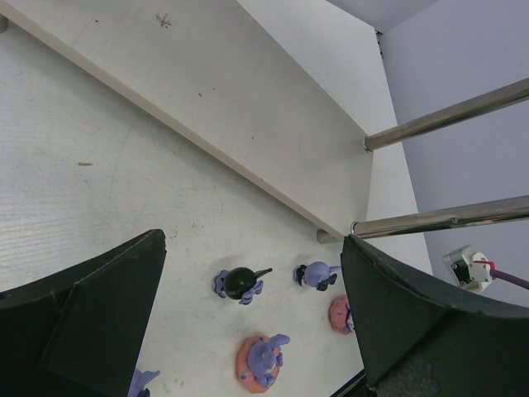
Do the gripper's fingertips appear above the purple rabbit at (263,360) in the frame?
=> Yes.
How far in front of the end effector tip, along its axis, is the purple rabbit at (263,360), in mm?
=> 5 millimeters.
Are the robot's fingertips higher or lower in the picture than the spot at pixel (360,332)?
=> Higher.
